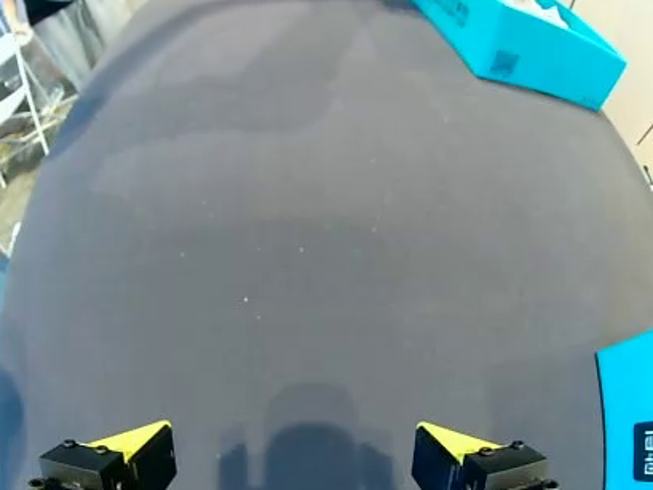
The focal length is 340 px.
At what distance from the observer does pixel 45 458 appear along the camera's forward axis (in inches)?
1.91

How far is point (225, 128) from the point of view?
0.359 metres

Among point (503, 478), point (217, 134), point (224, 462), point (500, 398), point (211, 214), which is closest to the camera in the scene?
point (503, 478)

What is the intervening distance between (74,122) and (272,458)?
0.533 meters

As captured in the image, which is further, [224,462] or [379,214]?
[379,214]

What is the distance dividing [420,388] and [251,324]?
5.57 inches

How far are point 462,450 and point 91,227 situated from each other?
1.216 feet

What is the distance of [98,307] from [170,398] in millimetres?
115

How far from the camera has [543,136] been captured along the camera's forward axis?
39.0 centimetres

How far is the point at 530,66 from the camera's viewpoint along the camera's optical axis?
15.91 inches

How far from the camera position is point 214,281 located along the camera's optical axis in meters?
0.269

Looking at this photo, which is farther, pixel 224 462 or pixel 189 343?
pixel 189 343

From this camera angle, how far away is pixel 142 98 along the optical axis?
401 mm

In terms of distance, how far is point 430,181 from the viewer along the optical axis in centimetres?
32.8

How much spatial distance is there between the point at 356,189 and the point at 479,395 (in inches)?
8.37

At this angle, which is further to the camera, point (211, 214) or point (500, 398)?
point (211, 214)

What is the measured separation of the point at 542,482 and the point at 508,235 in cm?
28.6

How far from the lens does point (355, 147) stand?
346 millimetres

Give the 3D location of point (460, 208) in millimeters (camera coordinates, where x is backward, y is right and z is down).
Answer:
(-314, 132, -40)

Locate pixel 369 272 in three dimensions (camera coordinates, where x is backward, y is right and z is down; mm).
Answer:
(-277, 36, 22)

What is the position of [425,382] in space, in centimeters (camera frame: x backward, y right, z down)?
(-23.5, 7.8, 10.2)

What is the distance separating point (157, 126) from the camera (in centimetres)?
36.6

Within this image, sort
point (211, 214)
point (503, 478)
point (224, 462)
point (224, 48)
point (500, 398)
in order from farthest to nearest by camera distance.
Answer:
point (224, 48) > point (211, 214) > point (500, 398) > point (224, 462) > point (503, 478)
